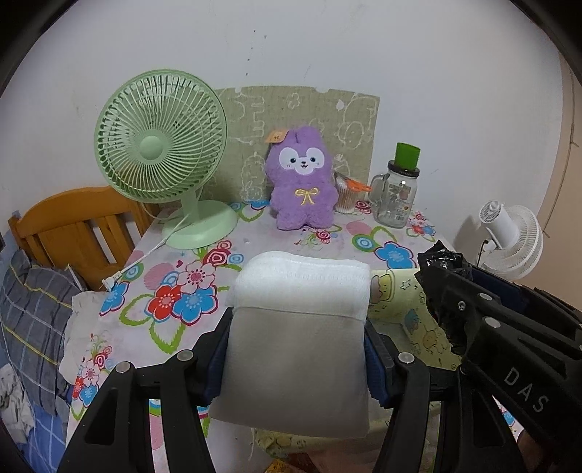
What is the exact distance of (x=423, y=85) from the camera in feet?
1.204

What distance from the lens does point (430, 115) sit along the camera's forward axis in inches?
16.58

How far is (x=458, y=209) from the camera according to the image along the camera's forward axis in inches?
24.16

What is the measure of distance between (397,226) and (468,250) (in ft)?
1.951

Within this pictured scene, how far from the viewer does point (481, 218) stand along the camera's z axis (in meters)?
0.518

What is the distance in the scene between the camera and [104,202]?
44.0 cm

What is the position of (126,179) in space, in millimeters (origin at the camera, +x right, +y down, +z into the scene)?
(-254, -113, 256)

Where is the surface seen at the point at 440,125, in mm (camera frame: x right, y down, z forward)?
(400, -351, 435)

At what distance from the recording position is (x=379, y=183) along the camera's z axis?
1.472 feet

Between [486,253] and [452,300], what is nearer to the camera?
[452,300]

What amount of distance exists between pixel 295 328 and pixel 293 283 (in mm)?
20

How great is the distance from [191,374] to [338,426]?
0.061 metres

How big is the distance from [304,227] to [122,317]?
0.383 m

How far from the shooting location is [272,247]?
40.5cm

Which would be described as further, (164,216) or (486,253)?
(486,253)

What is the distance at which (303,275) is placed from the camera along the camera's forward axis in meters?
0.102

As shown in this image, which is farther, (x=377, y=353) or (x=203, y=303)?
(x=203, y=303)
